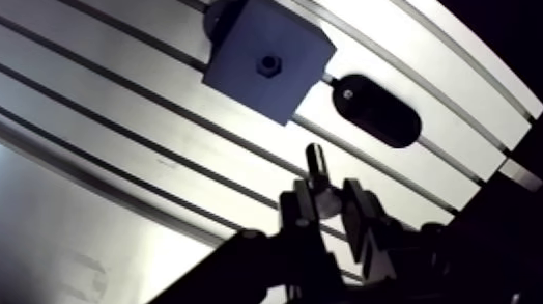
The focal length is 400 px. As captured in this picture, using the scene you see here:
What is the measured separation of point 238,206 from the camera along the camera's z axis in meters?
0.439

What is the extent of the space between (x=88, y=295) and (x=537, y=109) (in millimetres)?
633

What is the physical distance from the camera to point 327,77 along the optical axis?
37.5 cm

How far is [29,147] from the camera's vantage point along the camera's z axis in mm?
388

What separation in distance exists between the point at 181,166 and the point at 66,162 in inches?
5.31

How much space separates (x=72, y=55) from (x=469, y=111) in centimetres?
41.4

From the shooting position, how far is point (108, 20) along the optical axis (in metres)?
0.334

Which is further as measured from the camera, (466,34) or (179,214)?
(179,214)

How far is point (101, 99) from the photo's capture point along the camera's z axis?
367mm

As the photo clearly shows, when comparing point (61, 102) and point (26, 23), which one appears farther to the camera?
point (61, 102)

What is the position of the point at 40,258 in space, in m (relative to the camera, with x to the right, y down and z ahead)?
(-0.311, 0.145, 0.459)

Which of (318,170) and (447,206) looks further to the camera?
(447,206)

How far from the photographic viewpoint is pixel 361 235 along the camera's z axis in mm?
144

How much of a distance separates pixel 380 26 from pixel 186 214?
290 millimetres

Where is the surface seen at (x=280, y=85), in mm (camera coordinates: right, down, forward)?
(7, -50, 296)

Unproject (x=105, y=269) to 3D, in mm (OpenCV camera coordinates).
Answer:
(-215, 152, 468)

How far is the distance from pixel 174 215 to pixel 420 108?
294 millimetres

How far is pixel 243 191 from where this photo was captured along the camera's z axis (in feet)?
1.418

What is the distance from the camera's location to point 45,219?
1.395 feet

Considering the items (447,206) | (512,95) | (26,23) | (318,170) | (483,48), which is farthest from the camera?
(447,206)

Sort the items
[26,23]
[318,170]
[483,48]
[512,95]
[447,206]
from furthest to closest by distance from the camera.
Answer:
[447,206]
[512,95]
[483,48]
[26,23]
[318,170]

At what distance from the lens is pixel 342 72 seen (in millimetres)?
365

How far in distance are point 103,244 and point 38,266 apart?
0.126 m
